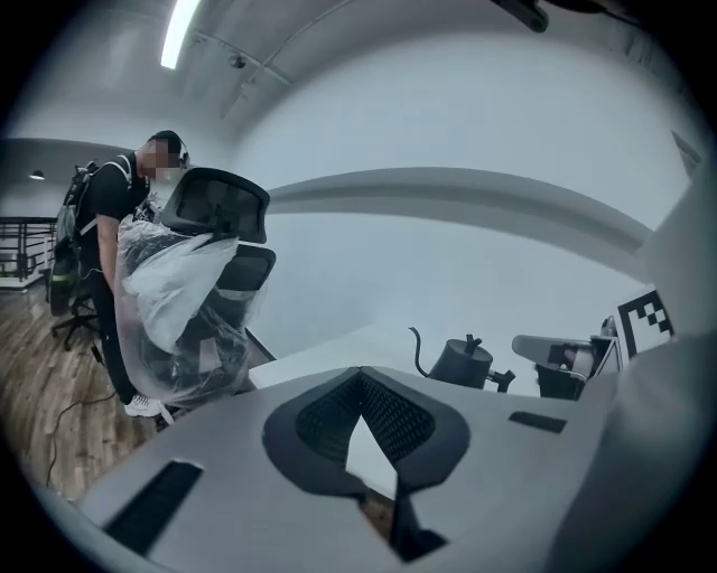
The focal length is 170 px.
> The surface at (317, 292) — depth in cm? Return JSON.
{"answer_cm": 106.9}
> Which of these is closer to the viewer: the surface at (466, 144) or the kettle at (464, 365)? Return JSON.
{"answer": "kettle at (464, 365)"}
> Who's farther from the camera here, the surface at (455, 303) or the surface at (310, 140)? Return JSON.
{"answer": "surface at (310, 140)"}
